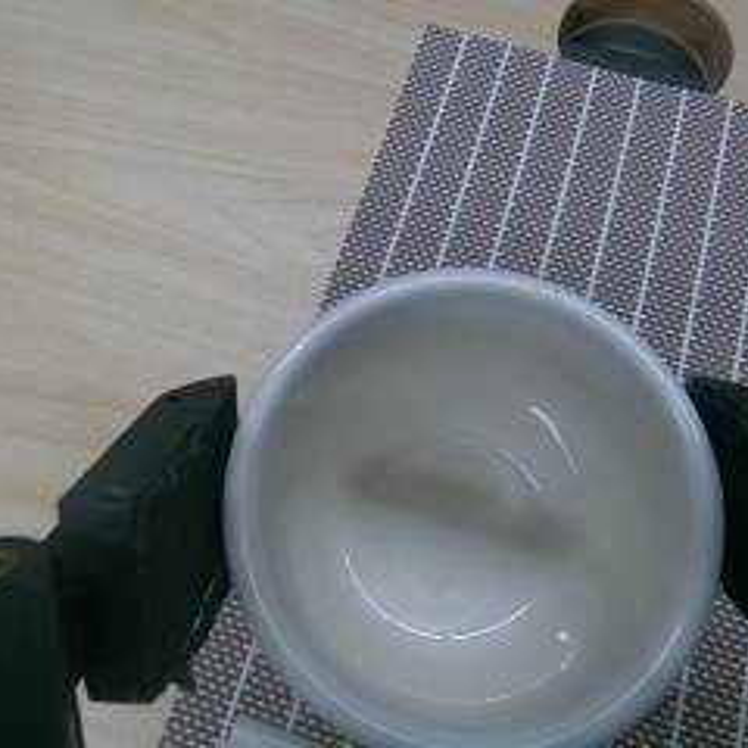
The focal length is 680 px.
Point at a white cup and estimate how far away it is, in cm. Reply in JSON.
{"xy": [475, 525], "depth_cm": 9.7}
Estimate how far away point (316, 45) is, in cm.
19.5
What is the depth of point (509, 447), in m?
0.098
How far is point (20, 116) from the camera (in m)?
0.189
